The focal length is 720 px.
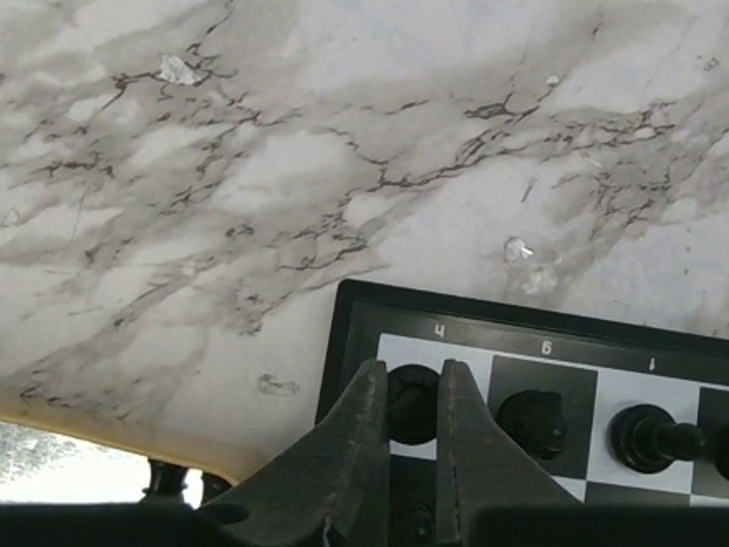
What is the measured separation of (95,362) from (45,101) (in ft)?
0.269

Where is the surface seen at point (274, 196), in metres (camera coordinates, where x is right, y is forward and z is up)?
(-0.027, 0.229, 0.024)

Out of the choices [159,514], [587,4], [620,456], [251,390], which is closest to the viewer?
[159,514]

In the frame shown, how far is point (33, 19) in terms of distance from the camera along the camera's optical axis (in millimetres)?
238

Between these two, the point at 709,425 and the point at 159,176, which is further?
the point at 159,176

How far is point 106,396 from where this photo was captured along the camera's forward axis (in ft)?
0.715

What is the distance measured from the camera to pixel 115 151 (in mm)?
231

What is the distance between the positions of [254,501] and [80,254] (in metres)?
0.165

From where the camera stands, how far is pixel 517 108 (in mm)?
234

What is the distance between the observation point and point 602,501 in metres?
0.196

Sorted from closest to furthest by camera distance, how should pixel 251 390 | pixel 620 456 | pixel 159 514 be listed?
pixel 159 514 < pixel 620 456 < pixel 251 390

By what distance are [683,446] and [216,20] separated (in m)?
0.190

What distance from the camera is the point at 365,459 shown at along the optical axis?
94 mm

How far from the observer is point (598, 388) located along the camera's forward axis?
0.202 meters

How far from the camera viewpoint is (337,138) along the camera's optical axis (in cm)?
23.2

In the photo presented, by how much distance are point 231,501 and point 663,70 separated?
218mm

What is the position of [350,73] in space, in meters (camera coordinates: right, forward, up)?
(-0.004, 0.236, 0.065)

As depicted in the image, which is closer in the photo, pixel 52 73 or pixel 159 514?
pixel 159 514

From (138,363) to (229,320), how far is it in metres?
0.029

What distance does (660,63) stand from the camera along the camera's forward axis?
238 millimetres

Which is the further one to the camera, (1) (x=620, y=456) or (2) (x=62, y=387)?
(2) (x=62, y=387)

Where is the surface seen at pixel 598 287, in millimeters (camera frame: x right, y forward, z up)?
(76, 224, -5)

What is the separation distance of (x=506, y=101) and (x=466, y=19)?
1.25 inches
